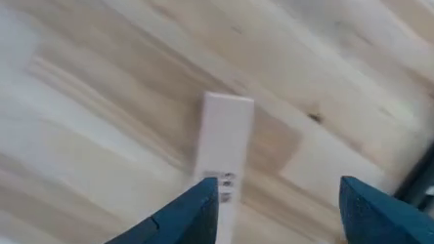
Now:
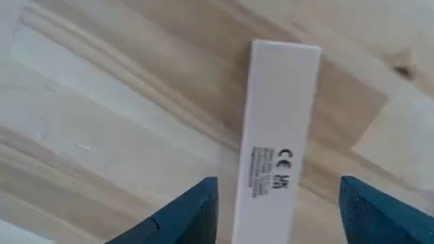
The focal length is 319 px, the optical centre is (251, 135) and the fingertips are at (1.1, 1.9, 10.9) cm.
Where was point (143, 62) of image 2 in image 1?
[122, 106]
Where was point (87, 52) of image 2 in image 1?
[78, 96]
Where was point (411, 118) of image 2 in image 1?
[322, 151]
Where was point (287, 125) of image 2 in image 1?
[230, 154]
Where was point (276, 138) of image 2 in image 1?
[222, 164]
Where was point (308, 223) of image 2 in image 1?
[247, 231]
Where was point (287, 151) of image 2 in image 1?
[231, 174]
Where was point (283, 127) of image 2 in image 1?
[228, 156]
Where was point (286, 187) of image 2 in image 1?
[229, 202]
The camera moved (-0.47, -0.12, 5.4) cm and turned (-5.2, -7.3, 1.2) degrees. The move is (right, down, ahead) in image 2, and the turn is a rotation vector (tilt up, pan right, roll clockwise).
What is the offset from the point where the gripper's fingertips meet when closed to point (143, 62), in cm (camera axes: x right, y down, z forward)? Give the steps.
Same point in image 1: (122, 106)
Lens distortion: small
Corrected for the turn = (122, 106) rotated by (5.2, 7.3, -1.2) degrees = (165, 81)
Parallax in x = 165 − 143 = 22 px
Pixels from centre = 165 − 251 = -86 px
Depth = (focal length × move right − pixels from centre × move ahead) / parallax = (319 × (-0.47) − (-86) × 5.4) / 22 = (-149.93 − (-464.4)) / 22 = 314.47 / 22 = 14.3 cm
Right of the camera = (x − centre x) × depth / focal length = (143 − 251) × 14.3 / 319 = -4.8 cm
Down from the camera = (y − centre y) × depth / focal length = (62 − 135) × 14.3 / 319 = -3.3 cm
From the fingertips = (right, down, depth) − fingertips = (-4.8, -3.3, 14.3) − (1.1, 1.9, 10.9) = (-5.9, -5.2, 3.4) cm
Between the fingers? no
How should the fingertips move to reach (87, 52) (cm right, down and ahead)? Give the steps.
Same point in image 1: (78, 96)
Lens distortion: small
Corrected for the turn = (78, 96) rotated by (5.2, 7.3, -1.2) degrees = (124, 72)
Parallax in x = 124 − 87 = 37 px
Pixels from centre = 124 − 251 = -127 px
Depth = (focal length × move right − pixels from centre × move ahead) / parallax = (319 × (-0.47) − (-127) × 5.4) / 37 = (-149.93 − (-685.8)) / 37 = 535.87 / 37 = 14.5 cm
Right of the camera ≈ -7.6 cm
Down from the camera ≈ -3.9 cm
From the fingertips = (right, down, depth) − fingertips = (-7.6, -3.9, 14.5) − (1.1, 1.9, 10.9) = (-8.7, -5.8, 3.6) cm
Between the fingers? no
